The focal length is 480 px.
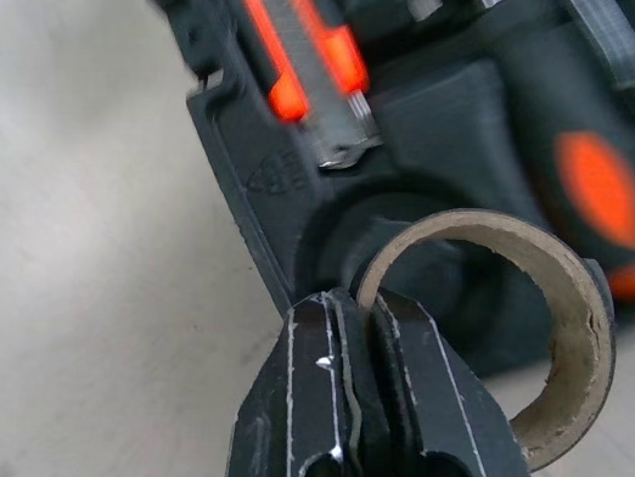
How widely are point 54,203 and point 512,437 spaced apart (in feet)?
0.56

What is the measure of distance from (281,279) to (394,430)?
7.3 centimetres

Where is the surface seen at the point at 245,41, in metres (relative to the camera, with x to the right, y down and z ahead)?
(-0.022, -0.058, 0.144)

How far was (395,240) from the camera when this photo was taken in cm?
9.0

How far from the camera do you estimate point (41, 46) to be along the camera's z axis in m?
0.19

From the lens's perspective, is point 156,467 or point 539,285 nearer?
point 539,285

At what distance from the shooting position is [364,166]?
0.13 meters

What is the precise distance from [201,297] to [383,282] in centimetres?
6.7

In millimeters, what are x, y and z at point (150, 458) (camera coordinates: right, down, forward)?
(-54, 72, 151)

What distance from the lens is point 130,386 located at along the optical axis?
156mm

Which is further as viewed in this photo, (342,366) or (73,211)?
(73,211)

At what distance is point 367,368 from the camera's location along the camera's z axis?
7.0 cm

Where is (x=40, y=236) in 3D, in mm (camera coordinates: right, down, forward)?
(-101, -1, 171)

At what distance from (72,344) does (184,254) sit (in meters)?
0.05

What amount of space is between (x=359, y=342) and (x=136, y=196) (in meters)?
0.12

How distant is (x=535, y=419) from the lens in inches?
3.50

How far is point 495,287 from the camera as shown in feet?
0.34

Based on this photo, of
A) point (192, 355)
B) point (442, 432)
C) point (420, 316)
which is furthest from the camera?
point (192, 355)

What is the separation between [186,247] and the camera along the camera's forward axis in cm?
16.2

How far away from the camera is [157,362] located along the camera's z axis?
0.16 m

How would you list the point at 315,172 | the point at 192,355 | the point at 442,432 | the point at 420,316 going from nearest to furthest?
the point at 442,432 < the point at 420,316 < the point at 315,172 < the point at 192,355

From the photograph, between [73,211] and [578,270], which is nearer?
[578,270]

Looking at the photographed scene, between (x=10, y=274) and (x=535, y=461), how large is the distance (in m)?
0.17
